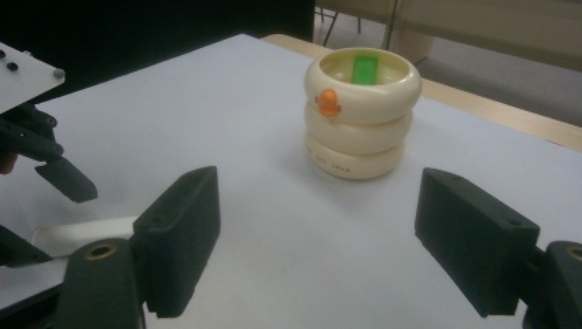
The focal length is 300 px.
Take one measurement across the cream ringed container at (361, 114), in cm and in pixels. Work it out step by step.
Physical size ≈ 12.9 cm
Edges: (363, 48), (363, 178)
Size in pixels = 178 - 48 = 130 px
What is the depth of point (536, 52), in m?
1.295
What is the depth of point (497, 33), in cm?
134.6
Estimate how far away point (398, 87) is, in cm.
23.8
